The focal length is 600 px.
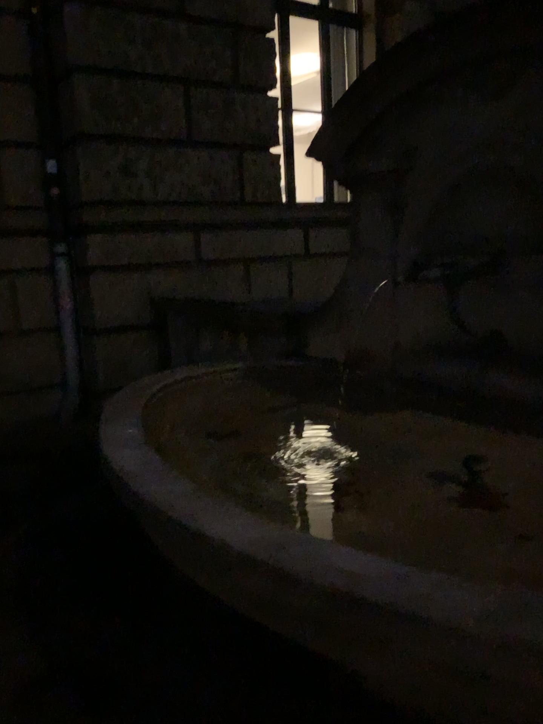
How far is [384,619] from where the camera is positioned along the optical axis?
1.16 meters

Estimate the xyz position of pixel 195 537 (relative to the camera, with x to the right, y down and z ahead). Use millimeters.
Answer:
(-190, 464, 1531)

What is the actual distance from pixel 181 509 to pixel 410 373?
1561 mm

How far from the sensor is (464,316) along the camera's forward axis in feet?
8.50

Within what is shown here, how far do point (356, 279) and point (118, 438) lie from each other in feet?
4.86

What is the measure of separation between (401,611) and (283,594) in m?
0.30

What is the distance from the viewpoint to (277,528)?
1402 mm

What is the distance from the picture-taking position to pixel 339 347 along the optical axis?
316 cm

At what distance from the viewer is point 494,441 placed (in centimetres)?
255

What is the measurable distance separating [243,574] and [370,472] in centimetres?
175

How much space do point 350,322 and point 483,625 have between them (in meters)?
2.13

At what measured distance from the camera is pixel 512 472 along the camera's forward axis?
2541 millimetres

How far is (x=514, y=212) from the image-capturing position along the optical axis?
92.7 inches

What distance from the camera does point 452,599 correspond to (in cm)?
110

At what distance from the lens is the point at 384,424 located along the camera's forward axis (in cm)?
294

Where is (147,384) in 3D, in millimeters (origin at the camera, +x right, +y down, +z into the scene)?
(-595, 148, 2920)

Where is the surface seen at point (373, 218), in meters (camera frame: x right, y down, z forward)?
(0.48, -0.64, 2.82)
